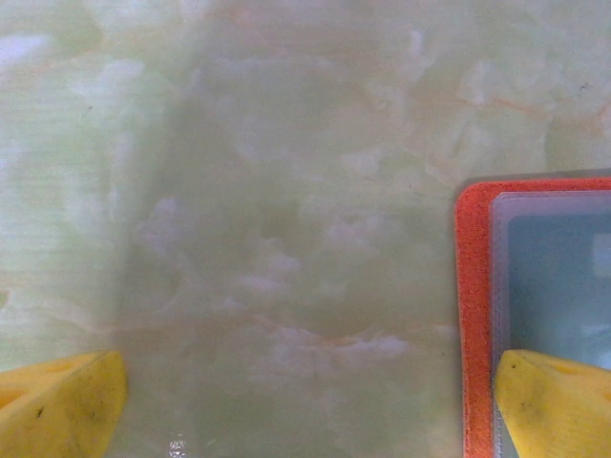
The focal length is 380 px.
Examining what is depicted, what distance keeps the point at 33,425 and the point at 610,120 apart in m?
0.15

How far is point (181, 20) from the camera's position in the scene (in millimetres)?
99

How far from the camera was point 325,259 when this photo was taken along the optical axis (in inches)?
3.86

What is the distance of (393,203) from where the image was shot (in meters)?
0.10

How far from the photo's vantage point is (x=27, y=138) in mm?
96

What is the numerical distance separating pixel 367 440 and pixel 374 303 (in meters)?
0.04

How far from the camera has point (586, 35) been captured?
0.10 metres

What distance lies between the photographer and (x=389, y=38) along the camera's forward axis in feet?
0.33

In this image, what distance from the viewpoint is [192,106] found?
9.8cm

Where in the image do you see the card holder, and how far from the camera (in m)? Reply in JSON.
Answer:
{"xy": [474, 285], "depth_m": 0.098}

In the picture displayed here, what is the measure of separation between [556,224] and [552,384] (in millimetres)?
42

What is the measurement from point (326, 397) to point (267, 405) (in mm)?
15

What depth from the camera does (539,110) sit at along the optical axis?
0.10 metres

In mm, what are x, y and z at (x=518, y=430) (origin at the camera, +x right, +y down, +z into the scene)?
(50, 47, 87)

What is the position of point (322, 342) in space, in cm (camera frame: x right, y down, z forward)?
(0.4, 2.9, 9.7)
